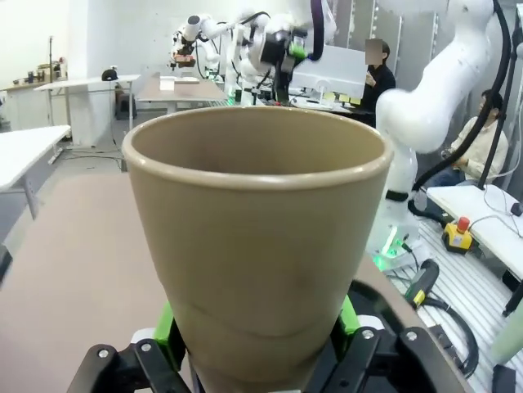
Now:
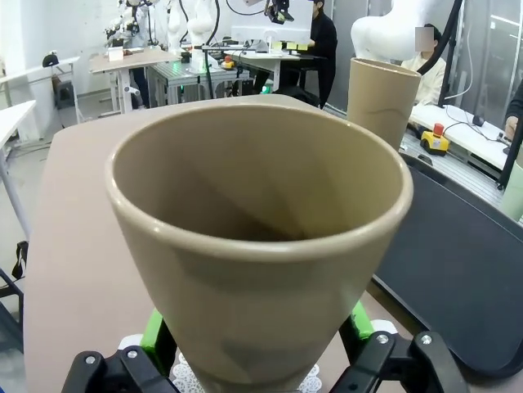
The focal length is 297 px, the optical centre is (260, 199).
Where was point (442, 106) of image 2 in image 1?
[483, 188]
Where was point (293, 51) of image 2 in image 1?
[346, 103]
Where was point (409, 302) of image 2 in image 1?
out of view
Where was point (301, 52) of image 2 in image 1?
[355, 106]
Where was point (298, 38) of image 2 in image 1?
[351, 90]
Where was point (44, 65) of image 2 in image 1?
[103, 78]
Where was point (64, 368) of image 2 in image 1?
out of view
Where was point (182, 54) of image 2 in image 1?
[236, 91]
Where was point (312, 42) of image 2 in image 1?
[366, 97]
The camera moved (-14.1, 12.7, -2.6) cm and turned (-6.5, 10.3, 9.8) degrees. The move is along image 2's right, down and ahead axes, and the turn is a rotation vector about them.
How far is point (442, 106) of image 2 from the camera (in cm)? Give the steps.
Same point in image 1: (483, 188)
Lens distortion: too large to triangulate
Estimated depth ~ 120.8 cm
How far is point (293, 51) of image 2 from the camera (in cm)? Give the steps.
Same point in image 1: (346, 103)
Lens distortion: too large to triangulate
Estimated depth ~ 213.2 cm
